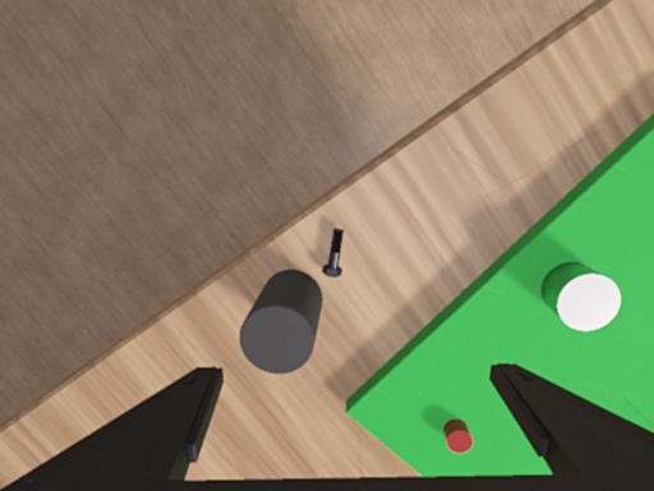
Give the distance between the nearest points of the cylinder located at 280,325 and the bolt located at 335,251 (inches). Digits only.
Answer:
0.2
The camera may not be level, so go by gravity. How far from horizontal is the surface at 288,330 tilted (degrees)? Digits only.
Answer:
0
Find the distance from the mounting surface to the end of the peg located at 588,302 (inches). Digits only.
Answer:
0.7
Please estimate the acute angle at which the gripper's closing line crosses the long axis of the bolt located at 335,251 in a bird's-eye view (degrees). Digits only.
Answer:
82
